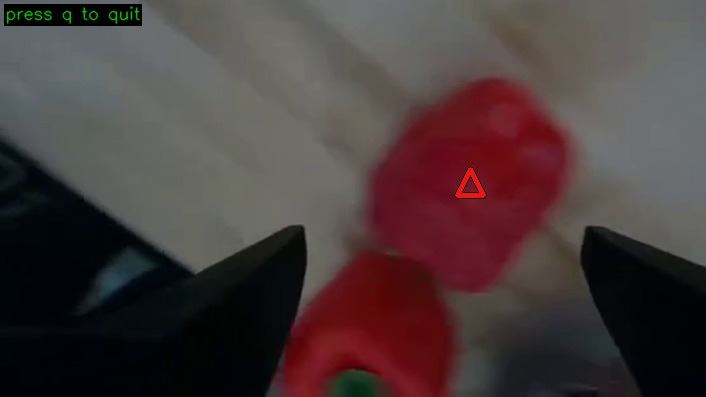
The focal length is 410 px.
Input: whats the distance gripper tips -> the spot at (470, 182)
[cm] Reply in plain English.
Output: 3 cm in a straight line.
